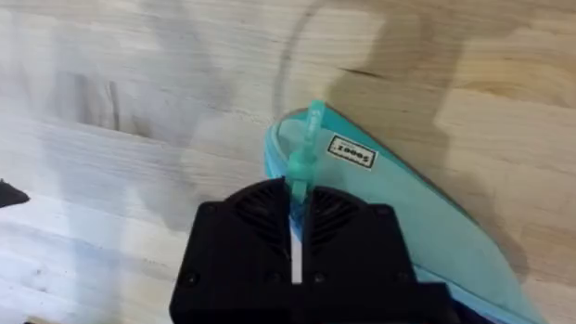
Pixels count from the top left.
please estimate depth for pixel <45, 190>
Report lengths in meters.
0.365 m.
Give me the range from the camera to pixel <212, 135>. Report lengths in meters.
0.300 m.
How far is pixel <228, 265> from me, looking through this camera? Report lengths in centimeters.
13.2 cm.
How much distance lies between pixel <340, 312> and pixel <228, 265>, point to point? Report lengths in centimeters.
5.0 cm.
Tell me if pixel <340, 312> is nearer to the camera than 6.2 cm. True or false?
False.
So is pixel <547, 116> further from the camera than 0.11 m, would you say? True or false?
True.
